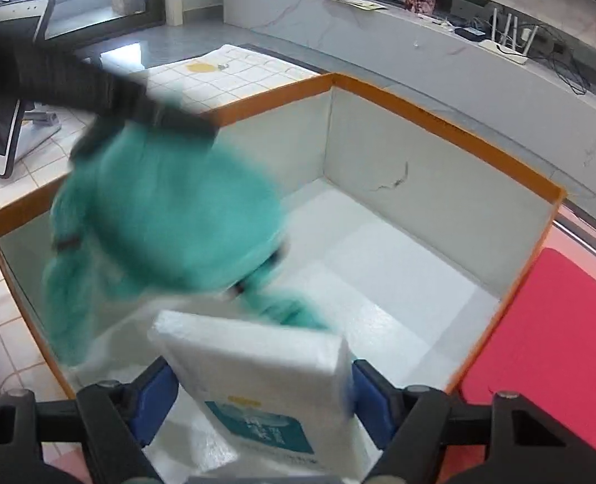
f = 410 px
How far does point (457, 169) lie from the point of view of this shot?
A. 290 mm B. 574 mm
A
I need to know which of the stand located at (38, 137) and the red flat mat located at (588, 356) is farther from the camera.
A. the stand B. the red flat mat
A
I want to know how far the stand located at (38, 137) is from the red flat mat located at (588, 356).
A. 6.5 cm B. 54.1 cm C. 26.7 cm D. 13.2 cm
B
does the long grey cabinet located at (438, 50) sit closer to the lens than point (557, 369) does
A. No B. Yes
A
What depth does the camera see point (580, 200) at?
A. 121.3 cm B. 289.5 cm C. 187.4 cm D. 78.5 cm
A
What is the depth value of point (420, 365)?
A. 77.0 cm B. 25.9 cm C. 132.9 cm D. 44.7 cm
B
